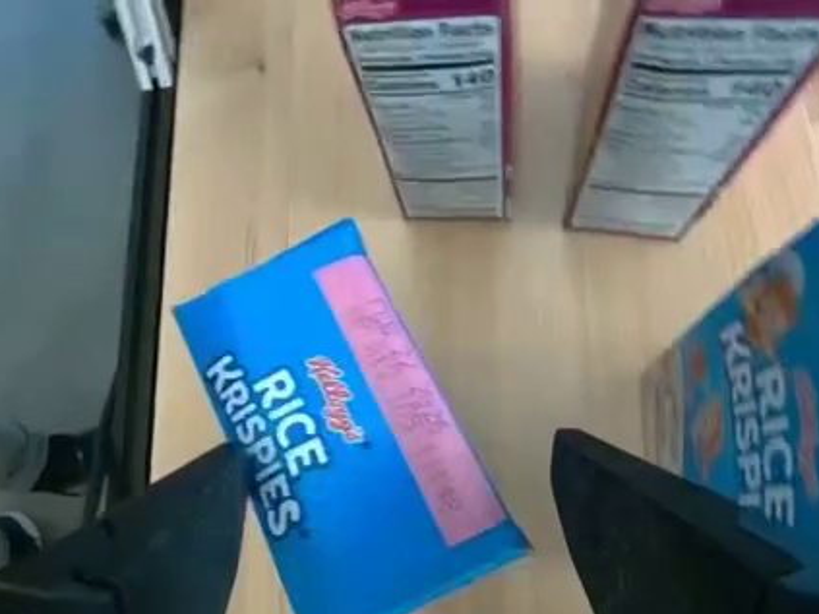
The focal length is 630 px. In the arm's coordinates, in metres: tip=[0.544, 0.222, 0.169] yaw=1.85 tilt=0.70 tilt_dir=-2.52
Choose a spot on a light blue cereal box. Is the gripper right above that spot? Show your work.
Light blue cereal box: at (798, 396)
Spot straight below the gripper: (404, 456)
Gap right in the picture ≈ 0.068 m
Gap up in the picture ≈ 0.010 m
Picture right, in the arm's axes = (cos(yaw), sin(yaw)) = (cos(1.85), sin(1.85)) = (-0.276, 0.961)
Picture up, in the arm's axes = (-sin(yaw), cos(yaw)) = (-0.961, -0.276)
Move = gap right × picture right + gap up × picture up = 0.068 × (-0.276, 0.961) + 0.010 × (-0.961, -0.276) = (-0.028, 0.063) m
Target = tip + move = (0.544, 0.222) + (-0.028, 0.063) = (0.516, 0.285) m
Distance to move = √((-0.028)² + 0.063²) = 0.069 m
Lined up (within 0.02 m)? 0.069 ≥ 0.02, so no
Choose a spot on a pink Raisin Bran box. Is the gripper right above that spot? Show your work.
Pink Raisin Bran box: at (428, 47)
Spot straight below the gripper: (404, 456)
Gap right in the picture ≈ 0.006 m
Gap up in the picture ≈ 0.099 m
Picture right, in the arm's axes = (cos(yaw), sin(yaw)) = (cos(1.85), sin(1.85)) = (-0.276, 0.961)
Picture up, in the arm's axes = (-sin(yaw), cos(yaw)) = (-0.961, -0.276)
Move = gap right × picture right + gap up × picture up = 0.006 × (-0.276, 0.961) + 0.099 × (-0.961, -0.276) = (-0.097, -0.022) m
Target = tip + move = (0.544, 0.222) + (-0.097, -0.022) = (0.447, 0.200) m
Distance to move = √((-0.097)² + (-0.022)²) = 0.099 m
Lined up (within 0.02 m)? 0.099 ≥ 0.02, so no
